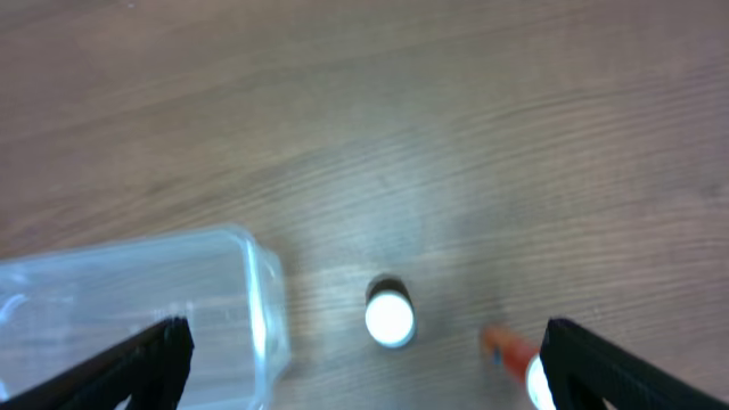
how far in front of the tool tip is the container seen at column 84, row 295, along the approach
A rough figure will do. around 22 cm
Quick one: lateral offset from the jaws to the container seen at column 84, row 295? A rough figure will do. left: 27 cm
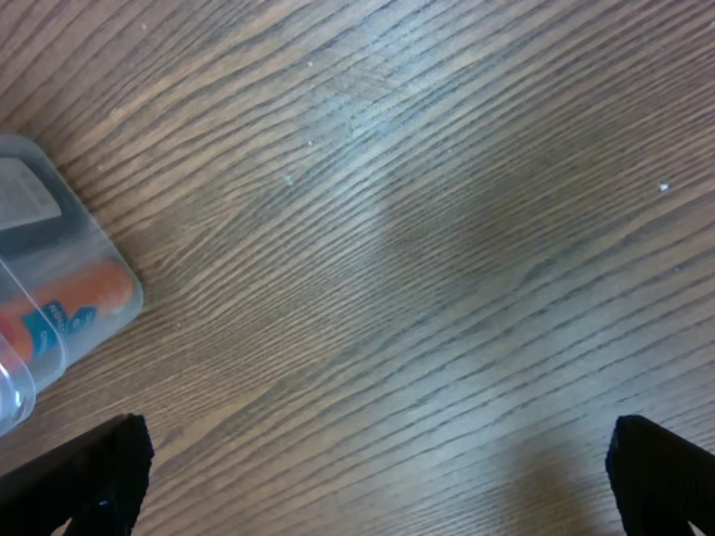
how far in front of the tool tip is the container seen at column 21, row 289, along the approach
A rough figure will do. around 10 cm
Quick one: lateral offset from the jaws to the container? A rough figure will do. left: 14 cm
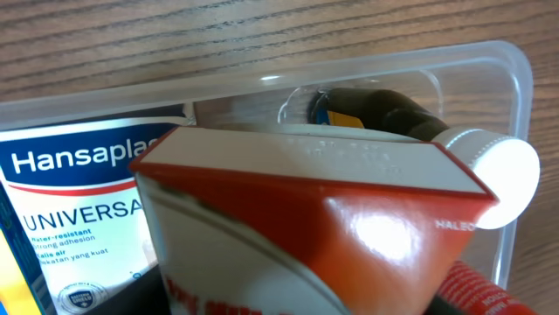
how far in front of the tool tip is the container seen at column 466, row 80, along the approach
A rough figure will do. around 14 cm
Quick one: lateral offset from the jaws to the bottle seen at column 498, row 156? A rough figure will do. right: 6 cm
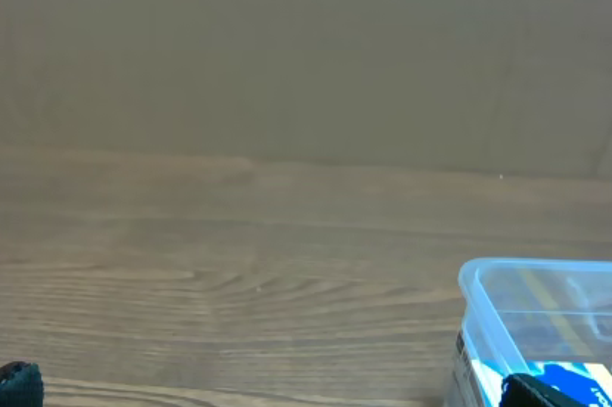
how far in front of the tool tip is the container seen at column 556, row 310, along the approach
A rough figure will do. around 15 cm
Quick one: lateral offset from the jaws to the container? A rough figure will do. right: 17 cm
